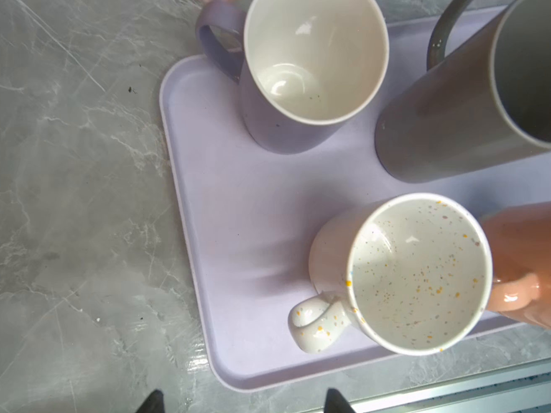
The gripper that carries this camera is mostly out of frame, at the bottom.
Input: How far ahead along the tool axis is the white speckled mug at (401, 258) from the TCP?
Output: around 15 cm
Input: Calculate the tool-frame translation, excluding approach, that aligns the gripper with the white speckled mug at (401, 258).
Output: right 14 cm / down 3 cm
